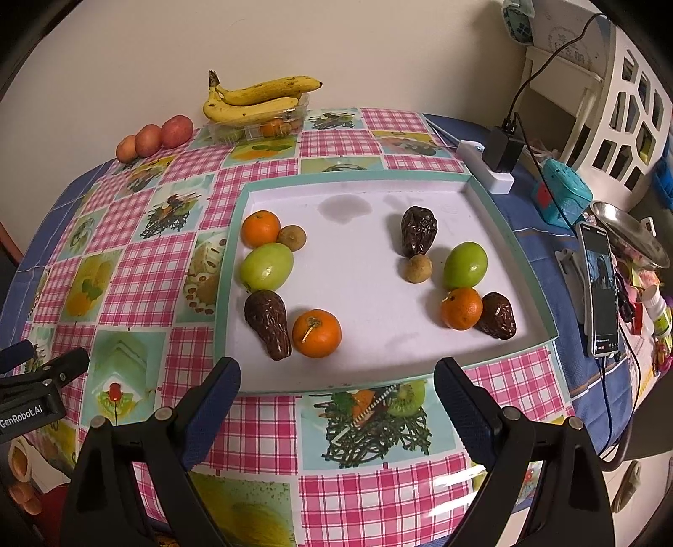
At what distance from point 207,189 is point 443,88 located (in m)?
0.530

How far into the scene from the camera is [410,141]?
37.3 cm

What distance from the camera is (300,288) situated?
22.4cm

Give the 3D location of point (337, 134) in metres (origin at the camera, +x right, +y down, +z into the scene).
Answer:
(0.005, -0.265, 0.385)

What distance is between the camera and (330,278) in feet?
0.752

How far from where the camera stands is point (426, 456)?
0.147m

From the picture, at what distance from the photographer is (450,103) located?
17.25 inches

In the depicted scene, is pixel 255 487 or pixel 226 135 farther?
pixel 226 135

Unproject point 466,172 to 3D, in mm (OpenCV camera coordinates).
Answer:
(194, -174, 319)

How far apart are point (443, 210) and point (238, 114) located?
1.137 ft

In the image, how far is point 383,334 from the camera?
0.662ft

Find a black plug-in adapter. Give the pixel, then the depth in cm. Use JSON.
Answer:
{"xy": [503, 149], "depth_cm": 26.1}

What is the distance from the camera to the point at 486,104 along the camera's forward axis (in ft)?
1.383

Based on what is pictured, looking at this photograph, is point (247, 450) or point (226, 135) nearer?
point (247, 450)

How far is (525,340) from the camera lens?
19.3 centimetres

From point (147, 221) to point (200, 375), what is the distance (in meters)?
0.251

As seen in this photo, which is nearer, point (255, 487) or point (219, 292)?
point (255, 487)

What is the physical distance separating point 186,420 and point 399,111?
60.0 cm

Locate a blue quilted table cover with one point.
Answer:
[589,370]

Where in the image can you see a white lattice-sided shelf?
(623, 113)
